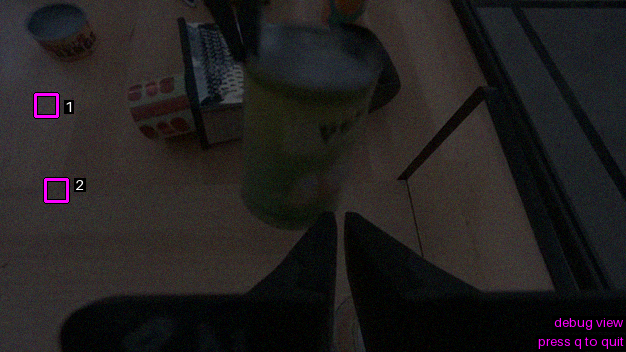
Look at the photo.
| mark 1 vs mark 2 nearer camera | mark 2 |
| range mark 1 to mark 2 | 149 millimetres |
